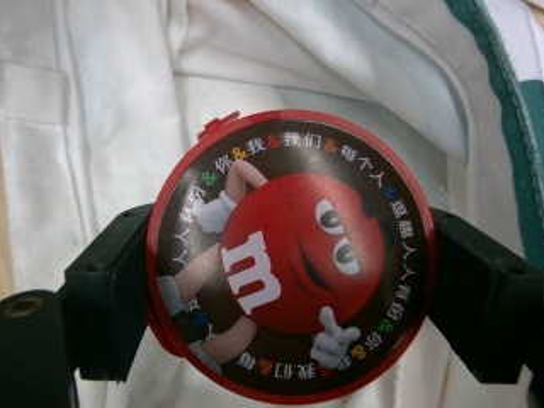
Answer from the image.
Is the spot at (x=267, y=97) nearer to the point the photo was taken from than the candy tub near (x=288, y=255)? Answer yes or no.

no

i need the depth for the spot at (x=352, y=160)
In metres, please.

0.080

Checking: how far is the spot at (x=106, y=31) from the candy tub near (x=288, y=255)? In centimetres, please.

15.8

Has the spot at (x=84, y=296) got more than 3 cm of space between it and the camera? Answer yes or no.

yes

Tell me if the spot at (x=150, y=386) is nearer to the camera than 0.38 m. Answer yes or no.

yes

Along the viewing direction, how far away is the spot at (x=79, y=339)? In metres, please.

0.064

